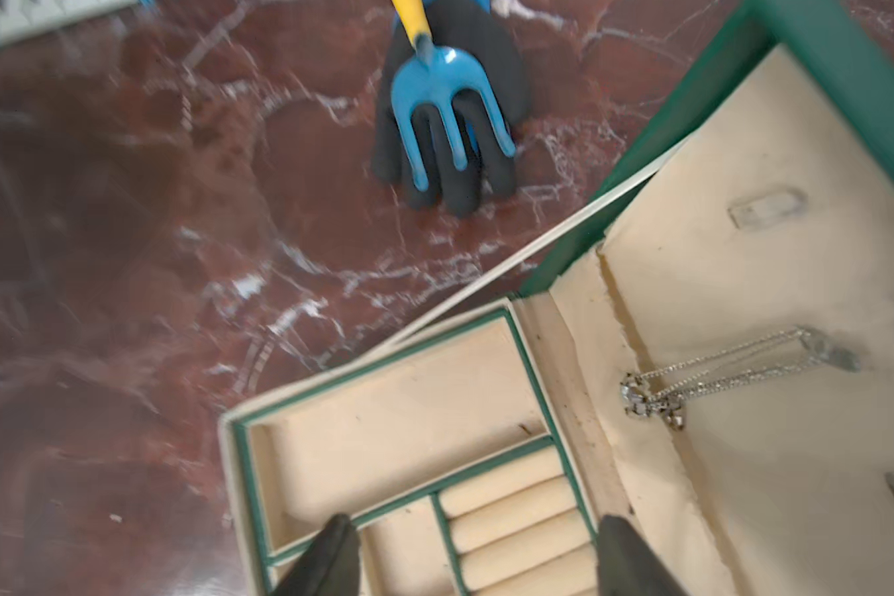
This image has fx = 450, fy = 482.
How far ahead of the fingertips, along the approach axis, is the box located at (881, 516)?
[A] 8.7 centimetres
[B] 2.1 centimetres
[C] 4.2 centimetres
=> B
sideways offset the box vs gripper
[A] 11.0 centimetres to the left
[B] 11.0 centimetres to the right
=> B
